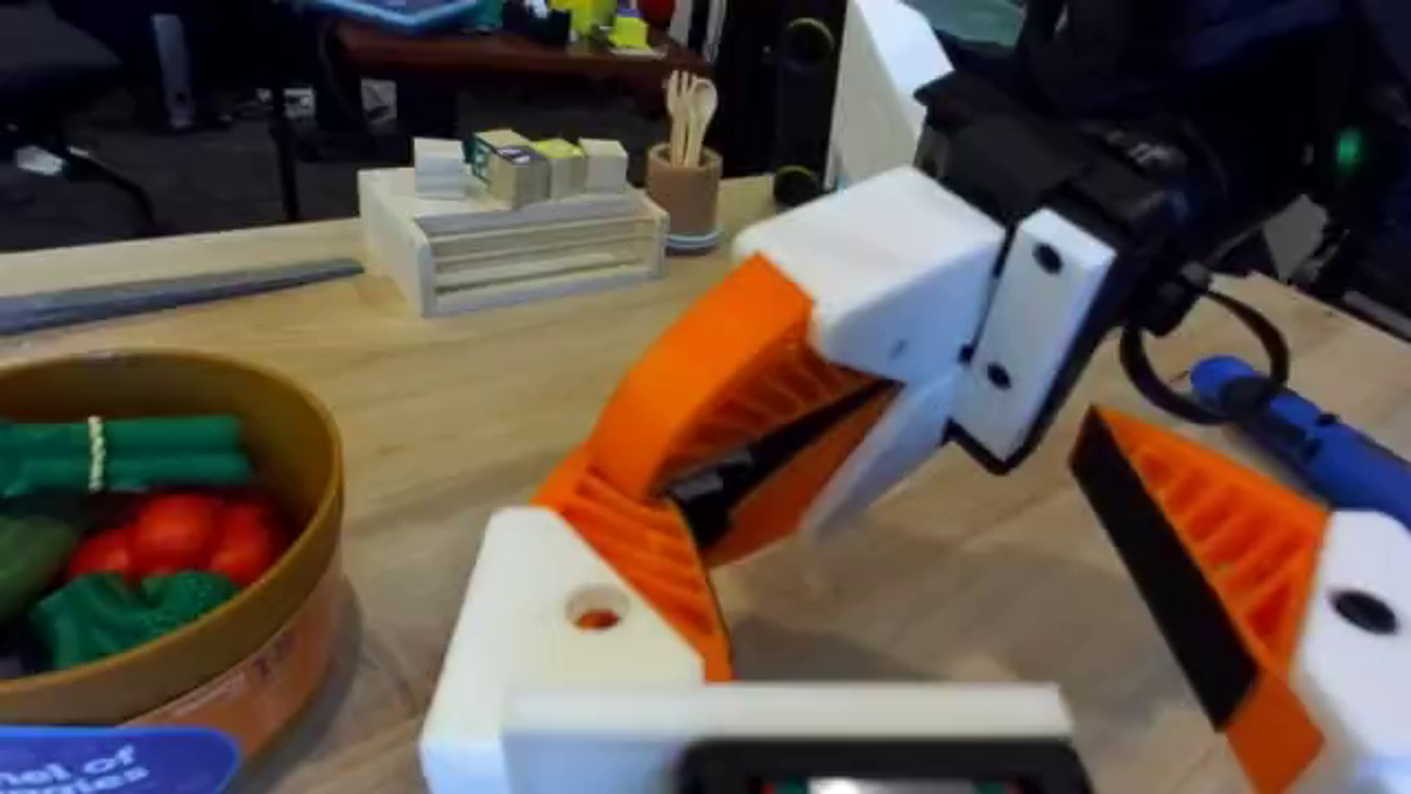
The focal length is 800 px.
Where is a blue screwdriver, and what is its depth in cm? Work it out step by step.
Position in the image: (1304, 431)
Opposite edges: (1290, 465), (1324, 411)
Span in pixels = sqrt((1324 - 1290)**2 + (465 - 411)**2) = 64 px
Physical span ~ 4.2 cm
Distance = focal length * physical span / span in pixels = 800 * 4.2 / 64 = 52.5 cm
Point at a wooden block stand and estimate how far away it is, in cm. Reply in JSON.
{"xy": [519, 232], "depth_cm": 53.5}
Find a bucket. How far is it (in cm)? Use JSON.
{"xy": [309, 477], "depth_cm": 29.2}
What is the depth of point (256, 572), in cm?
27.4
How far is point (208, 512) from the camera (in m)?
0.272
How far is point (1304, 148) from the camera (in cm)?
22.7
